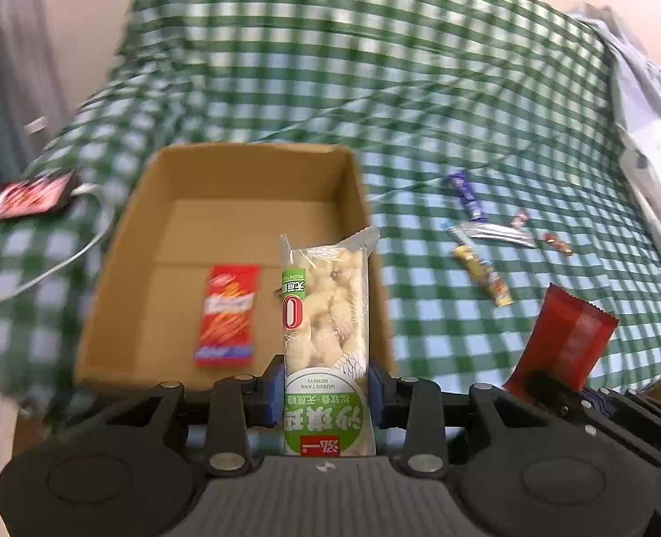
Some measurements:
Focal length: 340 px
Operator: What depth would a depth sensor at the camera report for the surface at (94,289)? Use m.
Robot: 0.323
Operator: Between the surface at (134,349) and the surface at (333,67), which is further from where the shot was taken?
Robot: surface at (333,67)
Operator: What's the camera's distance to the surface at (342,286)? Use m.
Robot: 0.146
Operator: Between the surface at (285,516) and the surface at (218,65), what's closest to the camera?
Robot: surface at (285,516)
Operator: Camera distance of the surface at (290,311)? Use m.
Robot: 0.141
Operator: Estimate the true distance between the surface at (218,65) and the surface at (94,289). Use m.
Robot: 0.508
